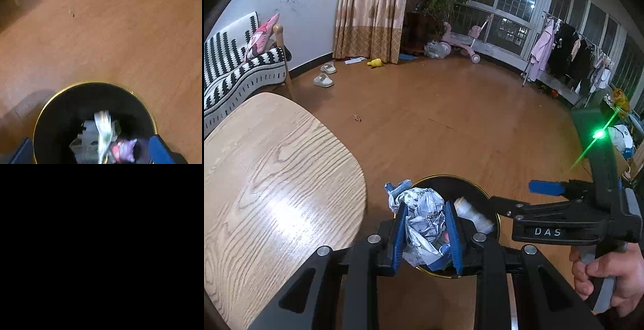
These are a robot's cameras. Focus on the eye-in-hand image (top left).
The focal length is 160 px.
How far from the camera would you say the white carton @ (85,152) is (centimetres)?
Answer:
41.1 centimetres.
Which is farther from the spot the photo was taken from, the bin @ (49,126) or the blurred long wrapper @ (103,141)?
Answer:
The blurred long wrapper.
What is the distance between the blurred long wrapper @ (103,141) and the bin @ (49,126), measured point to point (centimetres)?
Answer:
15.0 centimetres.
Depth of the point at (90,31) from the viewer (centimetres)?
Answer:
77.8 centimetres.
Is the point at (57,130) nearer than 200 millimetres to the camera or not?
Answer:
No.
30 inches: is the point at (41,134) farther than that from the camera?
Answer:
No.
